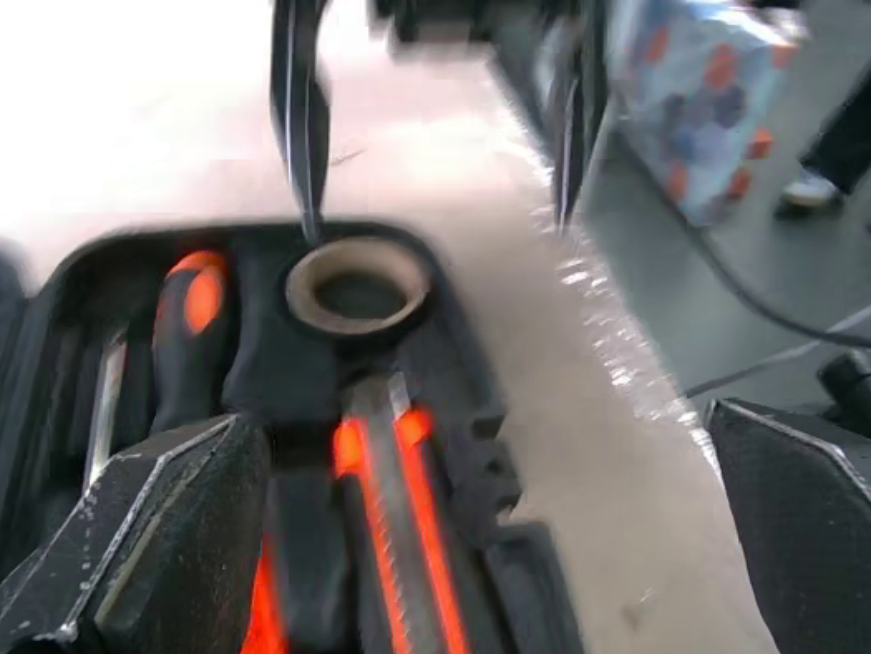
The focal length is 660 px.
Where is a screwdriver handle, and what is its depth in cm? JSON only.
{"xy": [191, 336], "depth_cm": 21.3}
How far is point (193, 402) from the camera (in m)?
0.20
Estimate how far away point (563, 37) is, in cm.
20.6
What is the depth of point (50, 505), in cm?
17.4
